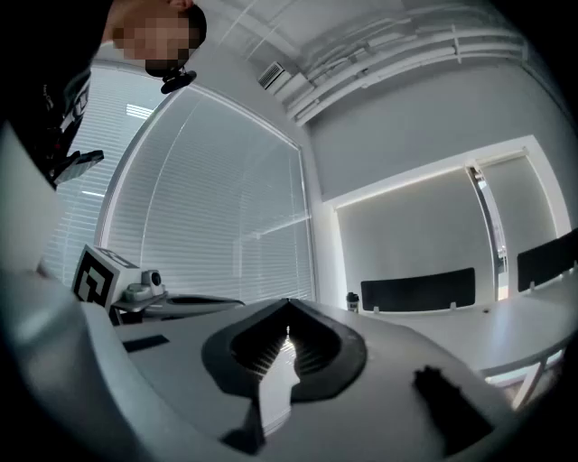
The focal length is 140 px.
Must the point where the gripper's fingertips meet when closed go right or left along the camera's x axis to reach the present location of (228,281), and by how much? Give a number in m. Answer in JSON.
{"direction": "left", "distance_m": 0.287}

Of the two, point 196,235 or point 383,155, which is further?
point 383,155

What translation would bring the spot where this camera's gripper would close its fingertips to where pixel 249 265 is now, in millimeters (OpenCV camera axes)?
(-210, 140, 595)

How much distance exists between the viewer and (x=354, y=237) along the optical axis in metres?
1.270

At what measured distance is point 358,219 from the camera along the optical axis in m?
1.276

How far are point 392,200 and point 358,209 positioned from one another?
34.4 cm

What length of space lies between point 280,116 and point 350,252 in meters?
1.679

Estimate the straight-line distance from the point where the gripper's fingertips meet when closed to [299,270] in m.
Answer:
0.886

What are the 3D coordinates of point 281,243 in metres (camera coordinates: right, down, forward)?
(-0.059, 0.089, 0.898)

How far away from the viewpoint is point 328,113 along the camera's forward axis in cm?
162.3

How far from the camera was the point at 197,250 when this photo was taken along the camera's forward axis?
1.755 feet

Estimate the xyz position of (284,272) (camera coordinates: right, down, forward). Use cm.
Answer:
(-3.4, 27.4, 85.9)

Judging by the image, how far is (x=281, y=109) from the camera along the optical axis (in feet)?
4.505

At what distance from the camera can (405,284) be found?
74.3 centimetres

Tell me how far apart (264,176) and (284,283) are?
750 millimetres

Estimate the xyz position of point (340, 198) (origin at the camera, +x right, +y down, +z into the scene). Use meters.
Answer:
(0.518, -0.316, 1.323)

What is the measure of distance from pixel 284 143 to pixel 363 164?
0.811 meters

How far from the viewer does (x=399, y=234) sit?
3.240ft

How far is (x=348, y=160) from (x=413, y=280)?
1255 mm

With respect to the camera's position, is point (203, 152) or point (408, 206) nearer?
point (203, 152)

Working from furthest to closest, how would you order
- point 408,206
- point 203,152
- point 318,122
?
point 318,122
point 408,206
point 203,152

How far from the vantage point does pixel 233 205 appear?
716 mm

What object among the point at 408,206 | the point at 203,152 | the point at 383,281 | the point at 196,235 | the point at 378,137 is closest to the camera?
the point at 196,235

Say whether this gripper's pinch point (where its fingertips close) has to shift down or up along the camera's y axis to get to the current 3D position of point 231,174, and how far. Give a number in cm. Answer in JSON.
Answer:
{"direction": "up", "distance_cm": 38.6}

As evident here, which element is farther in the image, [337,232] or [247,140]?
[337,232]

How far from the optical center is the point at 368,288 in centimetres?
92.5

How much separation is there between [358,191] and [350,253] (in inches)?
23.69
